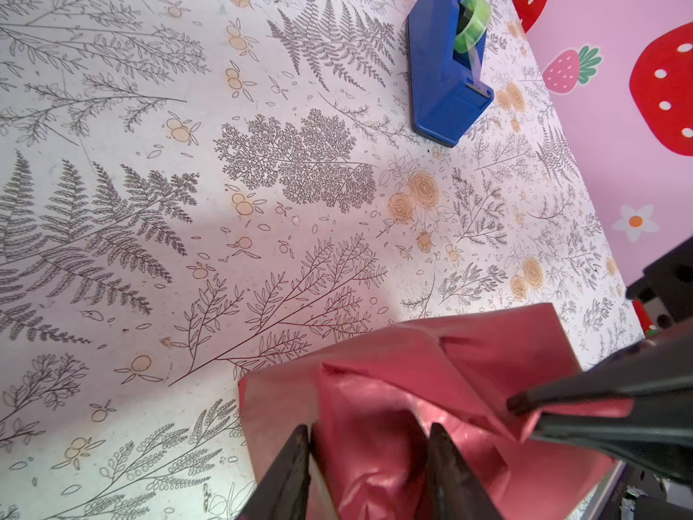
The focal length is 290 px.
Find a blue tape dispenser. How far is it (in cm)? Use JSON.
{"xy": [446, 24], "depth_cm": 28.5}
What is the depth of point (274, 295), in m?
0.21
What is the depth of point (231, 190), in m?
0.21
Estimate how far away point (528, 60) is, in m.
0.51
